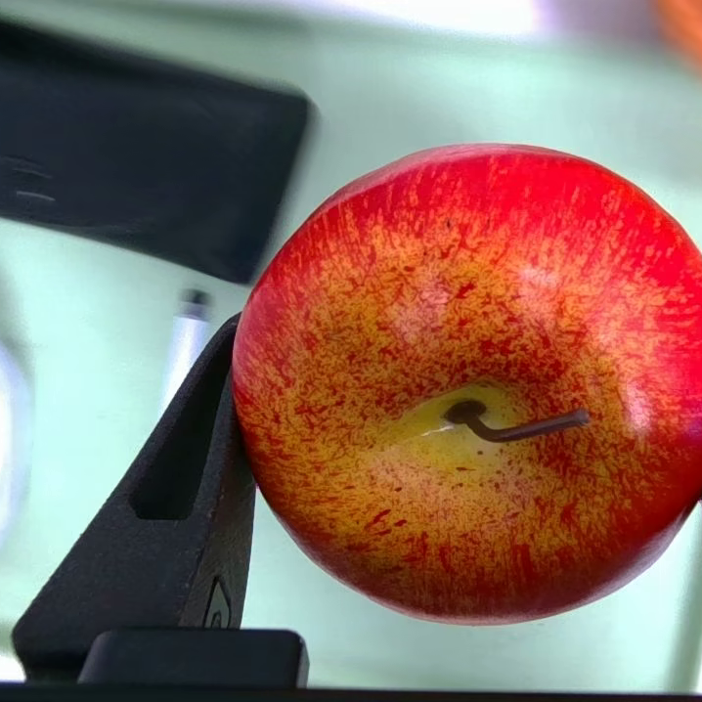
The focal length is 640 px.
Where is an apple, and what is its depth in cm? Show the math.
Location: (488, 371)
Edges: (347, 584), (621, 178)
Apparent span = sqrt((621 - 347)^2 + (584 - 178)^2) = 490 px
Actual span: about 6.7 cm
Depth = focal length * actual span / apparent span = 640 * 6.7 / 490 = 8.8 cm
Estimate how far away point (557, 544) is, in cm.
8.5
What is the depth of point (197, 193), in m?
0.219
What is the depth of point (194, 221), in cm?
22.5
